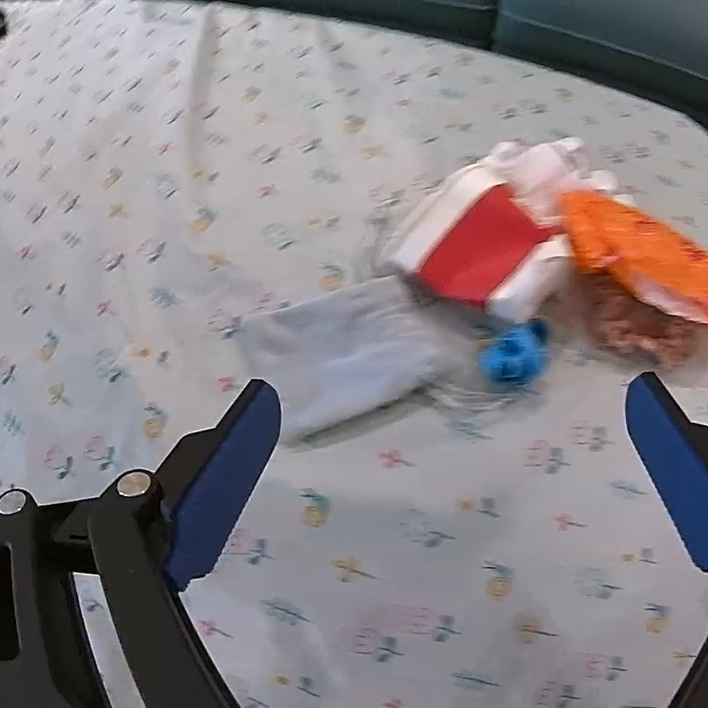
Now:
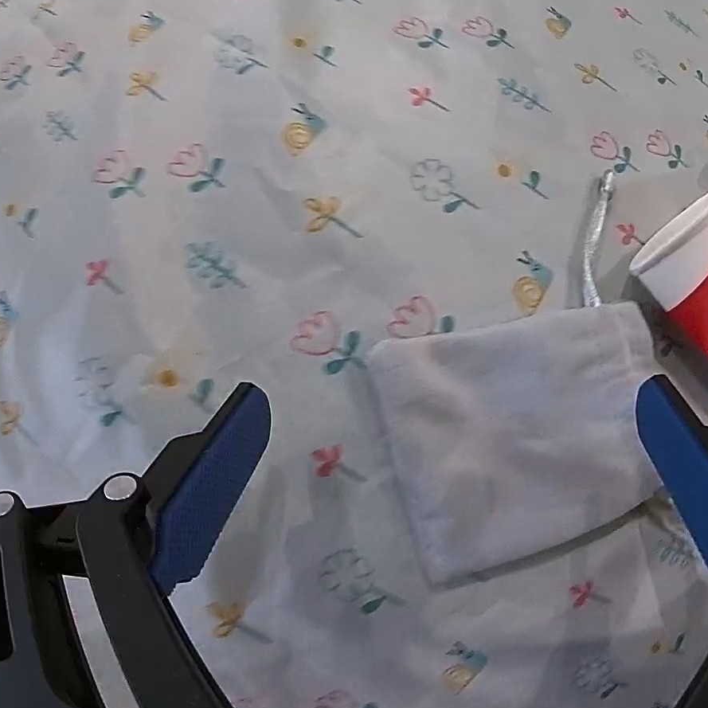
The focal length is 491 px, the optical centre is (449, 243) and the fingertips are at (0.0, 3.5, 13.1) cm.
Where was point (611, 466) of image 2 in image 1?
[388, 366]
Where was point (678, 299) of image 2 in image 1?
[413, 266]
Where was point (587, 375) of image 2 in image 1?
[362, 318]
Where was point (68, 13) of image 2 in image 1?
[62, 173]
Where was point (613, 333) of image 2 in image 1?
[377, 293]
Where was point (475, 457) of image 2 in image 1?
[301, 369]
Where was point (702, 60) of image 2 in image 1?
[467, 116]
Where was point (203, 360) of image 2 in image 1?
[162, 342]
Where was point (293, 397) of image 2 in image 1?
[208, 352]
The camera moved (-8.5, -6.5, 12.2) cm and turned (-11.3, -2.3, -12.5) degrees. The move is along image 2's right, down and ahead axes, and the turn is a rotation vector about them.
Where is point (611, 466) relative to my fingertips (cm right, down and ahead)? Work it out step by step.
Same point in image 1: (388, 366)
Lens distortion: too large to triangulate
Depth ≈ 14.8 cm
Right of the camera ≈ 5.5 cm
Down from the camera ≈ 7.6 cm
Offset = (right, down, depth) − fingertips = (5.5, 7.6, 14.8) − (0.0, 3.5, 13.1) = (5.5, 4.1, 1.7) cm
Would closing now pinch that exact spot? no
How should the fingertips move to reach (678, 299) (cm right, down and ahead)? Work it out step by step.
Same point in image 1: (413, 266)
Lens distortion: too large to triangulate
Depth ≈ 15.6 cm
Right of the camera ≈ 7.9 cm
Down from the camera ≈ 1.9 cm
Offset = (right, down, depth) − fingertips = (7.9, 1.9, 15.6) − (0.0, 3.5, 13.1) = (7.9, -1.6, 2.5) cm
Would closing now pinch that exact spot? no
